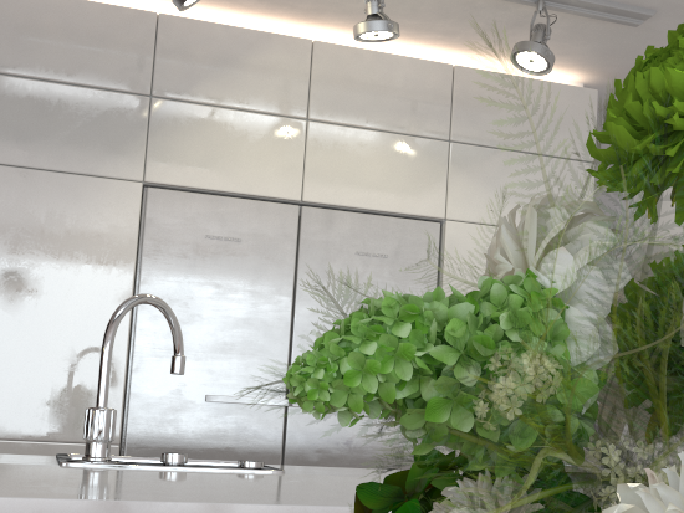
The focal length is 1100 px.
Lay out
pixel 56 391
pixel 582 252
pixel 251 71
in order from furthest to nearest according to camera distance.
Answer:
pixel 251 71 > pixel 56 391 > pixel 582 252

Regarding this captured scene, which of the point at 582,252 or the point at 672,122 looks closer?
the point at 672,122

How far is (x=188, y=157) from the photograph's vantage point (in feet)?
13.2

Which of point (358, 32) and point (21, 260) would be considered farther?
point (21, 260)

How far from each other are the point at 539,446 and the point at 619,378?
3cm

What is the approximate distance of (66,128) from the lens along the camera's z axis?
12.8 feet

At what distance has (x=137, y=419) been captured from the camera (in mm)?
3860

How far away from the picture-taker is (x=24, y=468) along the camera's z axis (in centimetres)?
230

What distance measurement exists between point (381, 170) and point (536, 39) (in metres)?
0.83

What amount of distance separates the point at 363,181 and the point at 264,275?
1.70 ft

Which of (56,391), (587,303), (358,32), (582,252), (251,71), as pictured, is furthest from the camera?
(251,71)

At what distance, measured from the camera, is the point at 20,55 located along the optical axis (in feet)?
12.8

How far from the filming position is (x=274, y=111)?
13.5ft

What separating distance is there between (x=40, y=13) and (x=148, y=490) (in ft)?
7.66

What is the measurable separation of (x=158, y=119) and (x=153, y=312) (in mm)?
683

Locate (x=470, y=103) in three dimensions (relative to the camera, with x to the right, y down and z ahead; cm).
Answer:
(51, -60, 433)

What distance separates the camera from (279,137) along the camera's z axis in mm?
4108

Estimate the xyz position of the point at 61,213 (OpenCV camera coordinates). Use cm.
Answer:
(-95, -15, 388)

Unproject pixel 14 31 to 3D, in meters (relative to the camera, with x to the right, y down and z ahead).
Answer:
(-1.11, -0.76, 3.91)

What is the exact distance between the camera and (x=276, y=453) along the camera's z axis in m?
3.97

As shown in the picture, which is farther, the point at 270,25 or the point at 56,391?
the point at 270,25

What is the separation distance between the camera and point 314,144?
4.14 metres

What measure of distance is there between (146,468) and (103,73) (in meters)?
1.92
